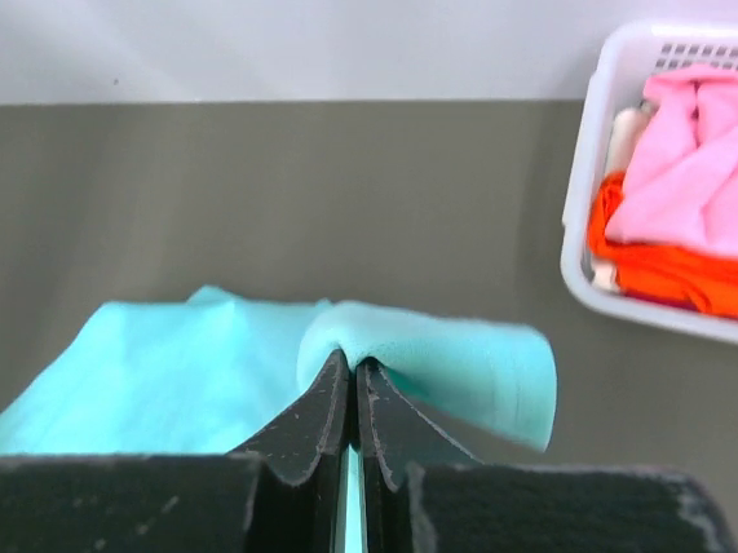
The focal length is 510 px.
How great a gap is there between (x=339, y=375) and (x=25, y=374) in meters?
0.56

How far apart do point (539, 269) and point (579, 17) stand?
8.75 inches

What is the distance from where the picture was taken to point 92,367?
0.52m

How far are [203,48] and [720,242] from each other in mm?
510

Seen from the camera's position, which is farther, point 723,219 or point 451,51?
point 451,51

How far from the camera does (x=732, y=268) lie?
1.118 feet

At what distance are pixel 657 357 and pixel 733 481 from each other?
107mm

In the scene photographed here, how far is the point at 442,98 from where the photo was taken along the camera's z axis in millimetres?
562

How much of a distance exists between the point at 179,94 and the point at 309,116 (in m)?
0.17

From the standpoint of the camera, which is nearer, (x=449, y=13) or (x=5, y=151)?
(x=449, y=13)

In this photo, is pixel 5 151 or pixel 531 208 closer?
pixel 531 208

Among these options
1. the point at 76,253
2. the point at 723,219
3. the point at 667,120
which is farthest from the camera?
the point at 76,253

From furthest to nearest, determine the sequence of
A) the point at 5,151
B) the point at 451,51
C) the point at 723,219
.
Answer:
the point at 5,151
the point at 451,51
the point at 723,219

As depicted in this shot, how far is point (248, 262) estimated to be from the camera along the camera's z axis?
1.747ft

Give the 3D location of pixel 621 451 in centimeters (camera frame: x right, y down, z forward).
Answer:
(20.7, 14.4, 41.0)

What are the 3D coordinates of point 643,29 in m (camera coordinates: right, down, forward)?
(0.230, -0.208, 0.427)

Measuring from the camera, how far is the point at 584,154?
1.315ft

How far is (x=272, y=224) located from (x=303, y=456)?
48.7 cm

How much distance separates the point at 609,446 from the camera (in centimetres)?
41.3

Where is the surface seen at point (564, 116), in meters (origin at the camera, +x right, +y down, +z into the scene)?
(0.203, -0.166, 0.529)

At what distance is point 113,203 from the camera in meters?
0.59

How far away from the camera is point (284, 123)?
0.59 m

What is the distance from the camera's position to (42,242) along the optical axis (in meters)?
0.59
